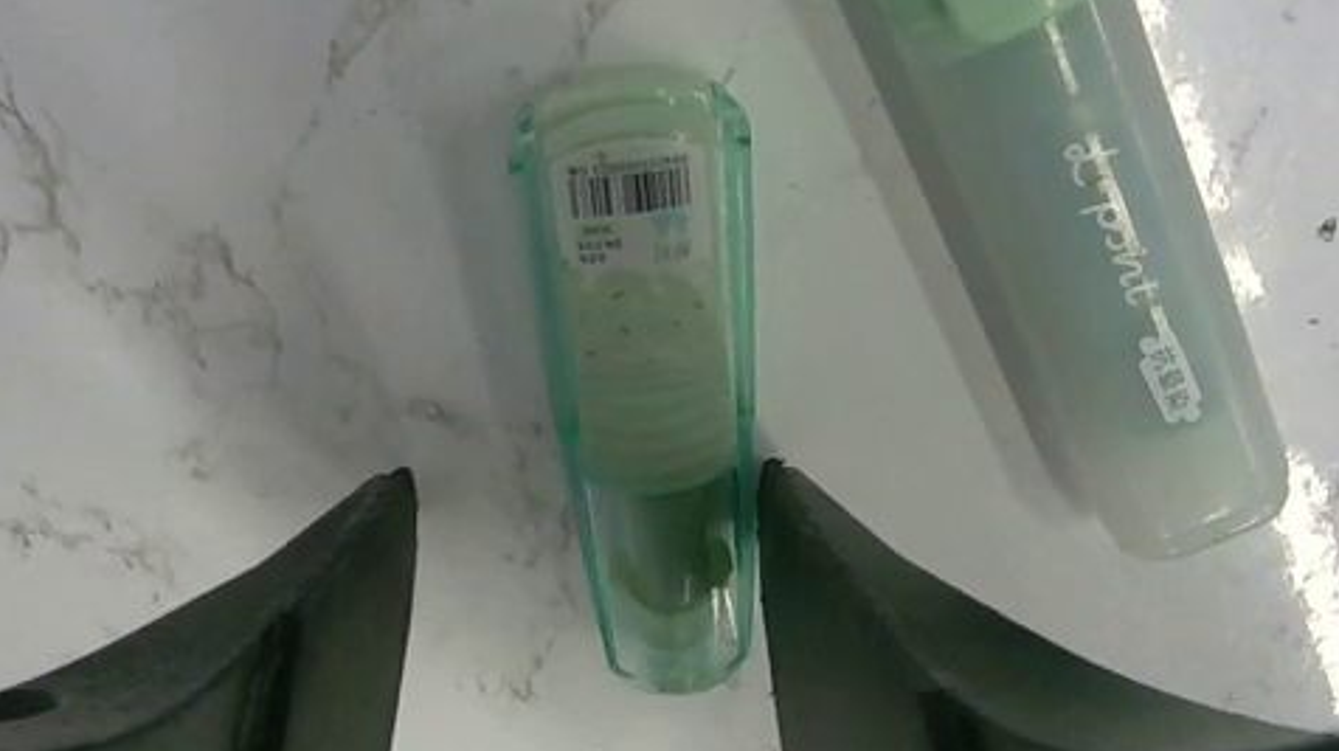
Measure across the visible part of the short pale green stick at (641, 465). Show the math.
Physical span ~ 8.3 cm
Endpoints: (626, 65), (650, 689)
Span in the image = sqrt((650 - 626)**2 + (689 - 65)**2) = 624 px
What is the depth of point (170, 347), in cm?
14.5
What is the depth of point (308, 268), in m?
0.139
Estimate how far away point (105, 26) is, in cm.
12.7
